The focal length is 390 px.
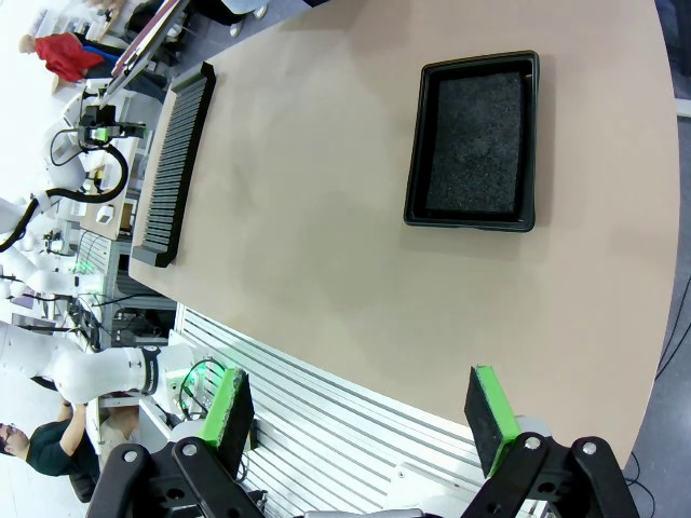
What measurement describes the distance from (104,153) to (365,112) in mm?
2029

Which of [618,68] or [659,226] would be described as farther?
[618,68]

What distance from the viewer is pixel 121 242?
1725mm

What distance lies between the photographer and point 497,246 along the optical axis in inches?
14.30

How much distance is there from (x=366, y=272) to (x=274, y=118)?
339 millimetres

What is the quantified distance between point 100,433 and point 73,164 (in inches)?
74.06

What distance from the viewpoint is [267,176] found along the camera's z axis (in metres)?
0.615

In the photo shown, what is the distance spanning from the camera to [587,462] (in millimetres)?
77

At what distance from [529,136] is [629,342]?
208 millimetres

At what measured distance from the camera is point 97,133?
660 millimetres

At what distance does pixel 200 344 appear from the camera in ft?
3.221

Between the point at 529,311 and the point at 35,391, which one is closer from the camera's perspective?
the point at 529,311

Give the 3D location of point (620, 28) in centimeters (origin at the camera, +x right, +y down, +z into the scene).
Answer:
(28.6, -25.0, 27.6)

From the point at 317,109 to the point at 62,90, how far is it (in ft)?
15.656

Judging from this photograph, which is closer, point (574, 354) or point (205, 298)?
point (574, 354)

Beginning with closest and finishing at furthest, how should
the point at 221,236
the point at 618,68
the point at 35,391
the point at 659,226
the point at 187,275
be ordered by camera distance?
the point at 659,226 < the point at 618,68 < the point at 221,236 < the point at 187,275 < the point at 35,391

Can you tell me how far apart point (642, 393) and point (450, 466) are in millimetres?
331

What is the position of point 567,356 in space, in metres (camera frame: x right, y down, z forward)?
(0.199, 0.081, 0.305)

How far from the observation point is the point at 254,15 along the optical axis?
2.545m

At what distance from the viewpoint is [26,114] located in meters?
3.122

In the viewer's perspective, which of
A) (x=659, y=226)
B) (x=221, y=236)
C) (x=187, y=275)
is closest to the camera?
(x=659, y=226)

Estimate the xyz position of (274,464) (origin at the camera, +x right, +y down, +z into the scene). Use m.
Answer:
(-0.155, 0.427, 0.754)

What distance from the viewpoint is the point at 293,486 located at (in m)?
0.713
